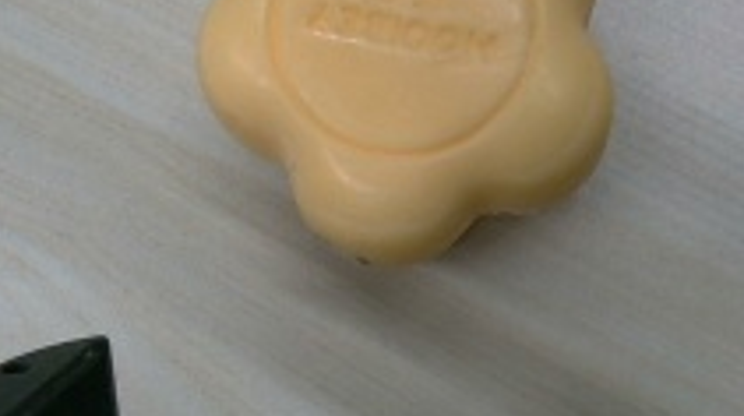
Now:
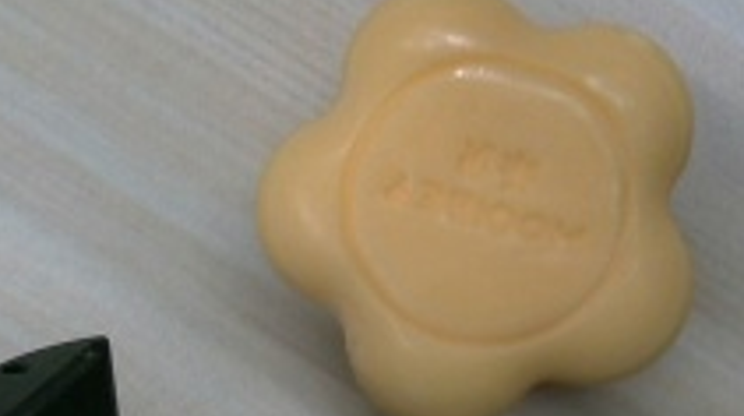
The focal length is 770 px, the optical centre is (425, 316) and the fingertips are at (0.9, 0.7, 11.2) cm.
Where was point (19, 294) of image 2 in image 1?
[5, 200]
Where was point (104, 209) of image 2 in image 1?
[75, 112]
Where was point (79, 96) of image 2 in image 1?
[47, 10]
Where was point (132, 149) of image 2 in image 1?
[98, 54]
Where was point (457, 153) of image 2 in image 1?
out of view
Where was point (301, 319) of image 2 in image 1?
[261, 195]
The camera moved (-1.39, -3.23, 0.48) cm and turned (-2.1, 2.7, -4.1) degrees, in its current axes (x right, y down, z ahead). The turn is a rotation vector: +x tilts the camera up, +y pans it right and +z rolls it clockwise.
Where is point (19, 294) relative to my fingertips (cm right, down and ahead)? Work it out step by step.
Match in image 1: (5, 200)
Lens distortion: small
Without the rotation = (5, 200) rotated by (2.1, -2.7, 4.1) degrees = (-36, 135)
Shift in y = 135 - 294 = -159 px
Pixels from centre = 135 - 316 = -181 px
Depth = (focal length * move down - pixels from centre * move ahead) / shift = (770 * (-3.23) - (-181) * 0.48) / (-159) = (-2487.1 - (-86.88)) / (-159) = -2400.22 / (-159) = 15.1 cm
Right of the camera = (x - centre x) * depth / focal length = (19 - 425) * 15.1 / 770 = -8.0 cm
Down from the camera = (y - centre y) * depth / focal length = (294 - 316) * 15.1 / 770 = -0.4 cm
Offset = (right, down, depth) - fingertips = (-8.0, -0.4, 15.1) - (0.9, 0.7, 11.2) = (-8.9, -1.1, 3.9) cm
Between the fingers? no
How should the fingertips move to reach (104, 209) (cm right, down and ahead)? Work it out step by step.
Match in image 1: (75, 112)
Lens distortion: small
Without the rotation = (75, 112) rotated by (2.1, -2.7, 4.1) degrees = (43, 50)
Shift in y = 50 - 209 = -159 px
Pixels from centre = 50 - 316 = -266 px
Depth = (focal length * move down - pixels from centre * move ahead) / shift = (770 * (-3.23) - (-266) * 0.48) / (-159) = (-2487.1 - (-127.68)) / (-159) = -2359.42 / (-159) = 14.8 cm
Right of the camera = (x - centre x) * depth / focal length = (104 - 425) * 14.8 / 770 = -6.2 cm
Down from the camera = (y - centre y) * depth / focal length = (209 - 316) * 14.8 / 770 = -2.1 cm
Offset = (right, down, depth) - fingertips = (-6.2, -2.1, 14.8) - (0.9, 0.7, 11.2) = (-7.1, -2.8, 3.6) cm
Between the fingers? no
